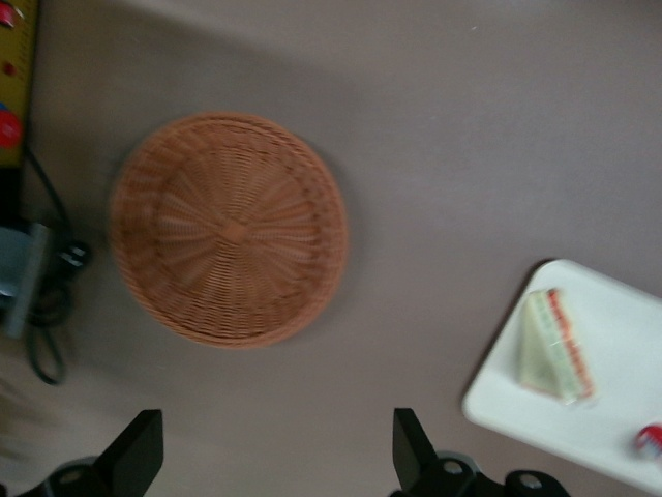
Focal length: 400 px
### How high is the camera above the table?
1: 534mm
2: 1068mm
1

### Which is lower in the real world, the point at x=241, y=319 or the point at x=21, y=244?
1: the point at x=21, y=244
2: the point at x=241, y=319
2

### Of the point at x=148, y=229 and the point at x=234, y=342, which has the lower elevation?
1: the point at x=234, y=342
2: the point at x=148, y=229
2

